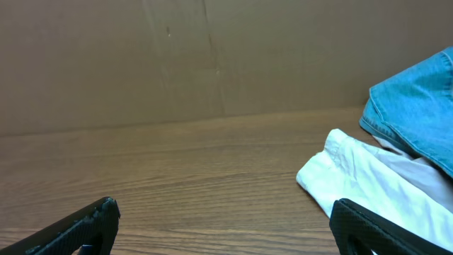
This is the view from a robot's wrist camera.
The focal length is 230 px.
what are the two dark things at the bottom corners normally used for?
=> gripping and picking things up
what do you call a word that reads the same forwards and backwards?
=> it's called a palindrome.
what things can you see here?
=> there's a wooden surface, a white cloth, a blue denim-looking cloth, and dark gripper tips at the bottom corners.
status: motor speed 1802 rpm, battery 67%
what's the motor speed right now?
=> the motor speed is 1802 rpm.
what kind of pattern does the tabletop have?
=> it has a brown wood grain with thin streaks running across it.
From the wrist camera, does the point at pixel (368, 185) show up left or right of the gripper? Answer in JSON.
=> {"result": "right"}
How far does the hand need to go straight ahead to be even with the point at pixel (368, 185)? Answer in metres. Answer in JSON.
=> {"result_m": 0.170}
